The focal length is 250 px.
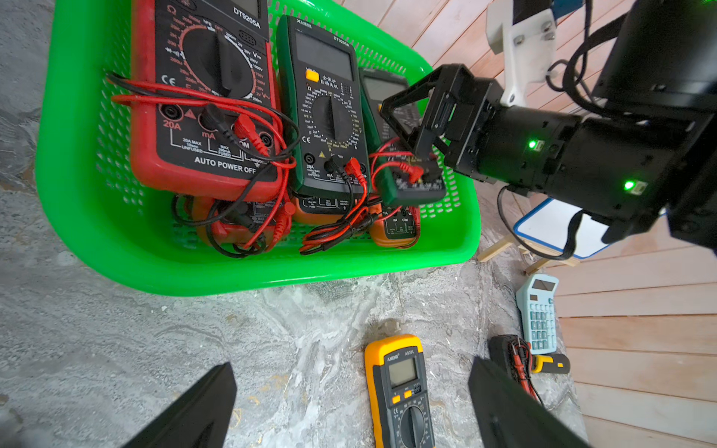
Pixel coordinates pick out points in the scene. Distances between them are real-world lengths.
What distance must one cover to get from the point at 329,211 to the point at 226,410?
18.8cm

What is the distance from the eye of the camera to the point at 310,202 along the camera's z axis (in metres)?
0.249

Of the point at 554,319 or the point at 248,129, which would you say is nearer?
the point at 248,129

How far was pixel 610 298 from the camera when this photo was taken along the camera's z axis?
56.4 centimetres

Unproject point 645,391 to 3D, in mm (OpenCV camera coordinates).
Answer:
(589, 305, 502)

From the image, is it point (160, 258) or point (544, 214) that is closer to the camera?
point (160, 258)

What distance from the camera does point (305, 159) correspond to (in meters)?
0.211

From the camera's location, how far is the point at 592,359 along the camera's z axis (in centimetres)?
57.0

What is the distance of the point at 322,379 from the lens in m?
0.255

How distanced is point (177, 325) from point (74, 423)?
0.072 m

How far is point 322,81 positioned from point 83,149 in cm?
18.2

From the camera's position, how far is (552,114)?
0.177 metres

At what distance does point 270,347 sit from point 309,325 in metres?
0.042

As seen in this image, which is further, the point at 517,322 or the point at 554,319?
the point at 554,319

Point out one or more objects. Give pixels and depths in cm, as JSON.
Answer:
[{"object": "basket", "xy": [232, 279], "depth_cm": 14.7}, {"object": "orange multimeter", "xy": [402, 387], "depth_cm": 27.0}]

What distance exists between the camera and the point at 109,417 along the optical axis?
0.561 ft

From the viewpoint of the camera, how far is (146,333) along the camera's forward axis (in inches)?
7.57

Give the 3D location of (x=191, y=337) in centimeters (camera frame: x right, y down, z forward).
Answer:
(-13.3, 8.3, 20.7)
